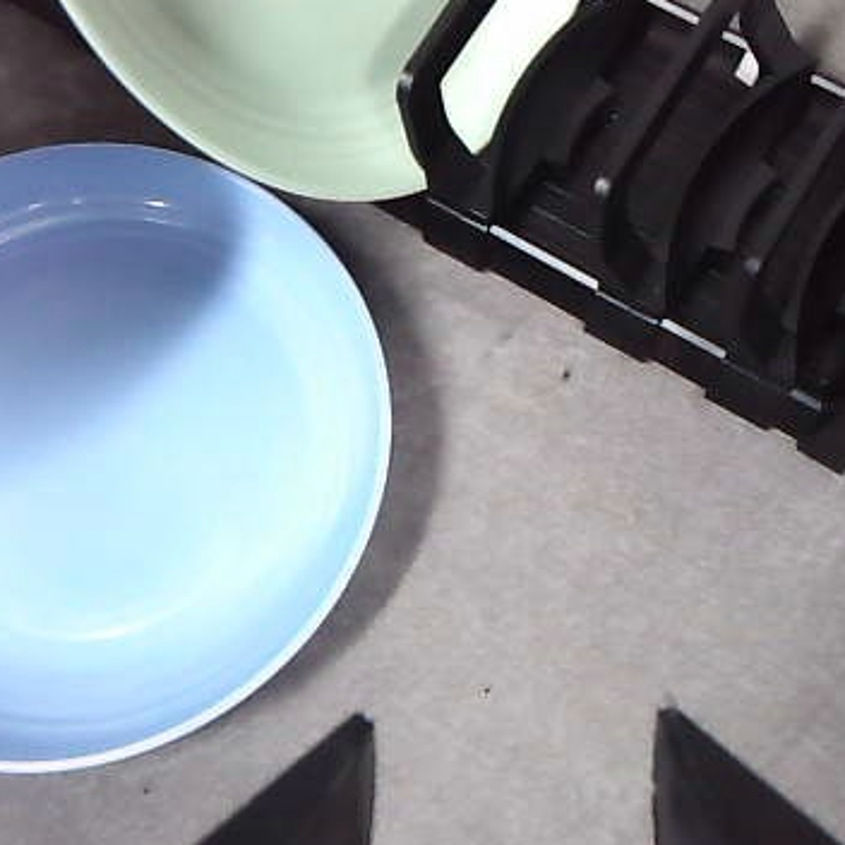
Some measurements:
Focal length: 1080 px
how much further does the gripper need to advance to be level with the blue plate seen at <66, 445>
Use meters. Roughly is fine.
0.23m
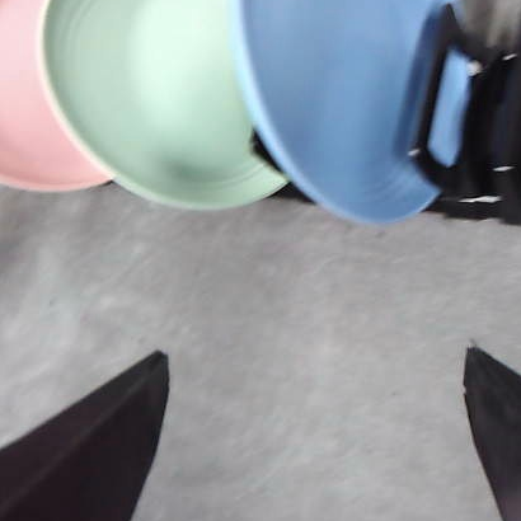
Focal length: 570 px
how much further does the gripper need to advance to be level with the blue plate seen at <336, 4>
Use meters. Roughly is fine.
0.25m
